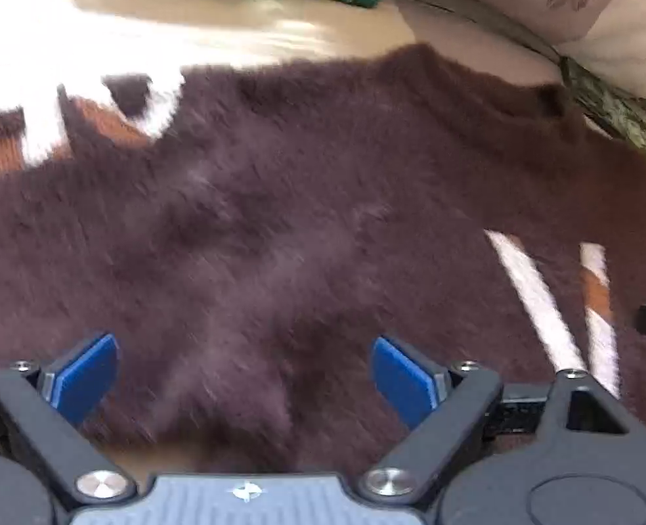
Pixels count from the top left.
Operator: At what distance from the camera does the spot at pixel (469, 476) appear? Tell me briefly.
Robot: The range from the camera to the spot at pixel (469, 476) is 6.5 centimetres.
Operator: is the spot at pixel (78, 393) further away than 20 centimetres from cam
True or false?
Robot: False
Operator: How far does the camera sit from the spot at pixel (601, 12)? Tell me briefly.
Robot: From the viewpoint of this photo, the spot at pixel (601, 12) is 36.8 centimetres away.
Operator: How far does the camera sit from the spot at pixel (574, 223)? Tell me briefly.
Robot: In camera coordinates, the spot at pixel (574, 223) has a depth of 29.1 centimetres.
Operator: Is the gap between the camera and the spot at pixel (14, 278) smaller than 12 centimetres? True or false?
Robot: False
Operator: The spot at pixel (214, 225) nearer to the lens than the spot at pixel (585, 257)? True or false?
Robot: True
